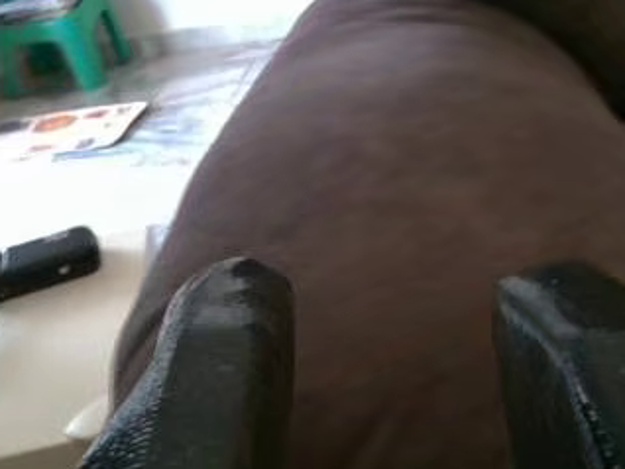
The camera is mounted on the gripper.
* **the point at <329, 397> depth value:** 9.3 in
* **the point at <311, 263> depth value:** 10.6 in
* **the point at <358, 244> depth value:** 10.8 in
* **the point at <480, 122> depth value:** 14.7 in
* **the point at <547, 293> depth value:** 3.3 in
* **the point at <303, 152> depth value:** 13.6 in
